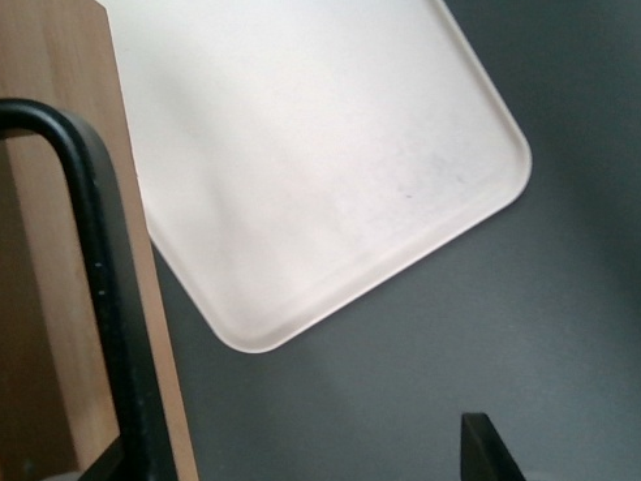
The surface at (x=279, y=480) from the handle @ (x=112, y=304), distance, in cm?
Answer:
34.6
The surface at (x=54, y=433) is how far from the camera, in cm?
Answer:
13.8
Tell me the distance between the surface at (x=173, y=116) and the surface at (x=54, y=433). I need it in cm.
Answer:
28.6
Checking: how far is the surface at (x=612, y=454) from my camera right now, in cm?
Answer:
38.6
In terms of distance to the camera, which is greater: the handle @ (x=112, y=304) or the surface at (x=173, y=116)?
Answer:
surface at (x=173, y=116)
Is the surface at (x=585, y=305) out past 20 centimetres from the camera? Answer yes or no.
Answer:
Yes.
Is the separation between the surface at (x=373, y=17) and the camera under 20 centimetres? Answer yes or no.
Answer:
No.
